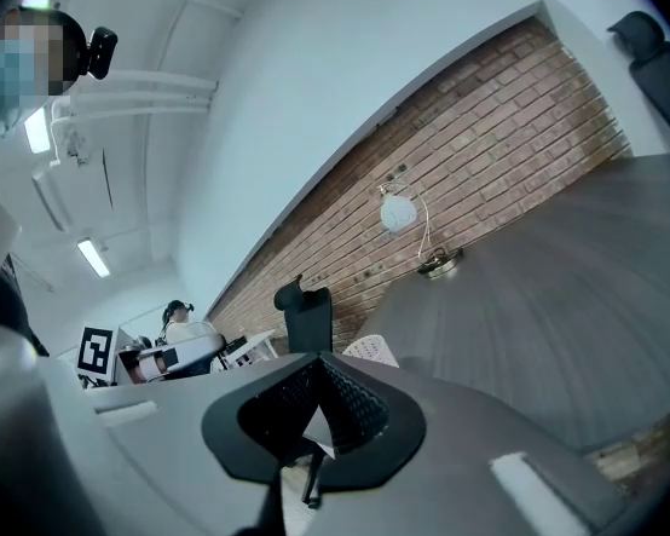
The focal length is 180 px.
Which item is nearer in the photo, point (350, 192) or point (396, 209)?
point (396, 209)

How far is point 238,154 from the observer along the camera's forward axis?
1.024 m

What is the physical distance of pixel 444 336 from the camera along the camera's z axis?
1.170 feet

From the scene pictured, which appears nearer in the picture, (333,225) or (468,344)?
(468,344)

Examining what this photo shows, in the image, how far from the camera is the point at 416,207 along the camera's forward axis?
72.5 centimetres

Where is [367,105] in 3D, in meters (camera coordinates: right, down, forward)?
(0.135, -0.635, 0.575)

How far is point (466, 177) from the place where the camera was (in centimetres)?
58.4

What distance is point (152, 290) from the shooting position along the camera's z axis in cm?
265.3

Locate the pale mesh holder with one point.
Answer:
(371, 350)

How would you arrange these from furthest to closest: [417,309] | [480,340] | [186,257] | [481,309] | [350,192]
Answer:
[186,257]
[350,192]
[417,309]
[481,309]
[480,340]

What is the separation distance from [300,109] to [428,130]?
1.968 feet

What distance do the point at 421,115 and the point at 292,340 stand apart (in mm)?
1357

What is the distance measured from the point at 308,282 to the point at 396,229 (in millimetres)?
749

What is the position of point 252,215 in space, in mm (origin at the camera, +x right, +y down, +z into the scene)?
(-562, -356, 1145)

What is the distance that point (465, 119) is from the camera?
503 mm

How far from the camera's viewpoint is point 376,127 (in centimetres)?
68.2

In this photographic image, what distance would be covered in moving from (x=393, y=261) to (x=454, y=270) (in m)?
0.299

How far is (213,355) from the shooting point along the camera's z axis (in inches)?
7.43
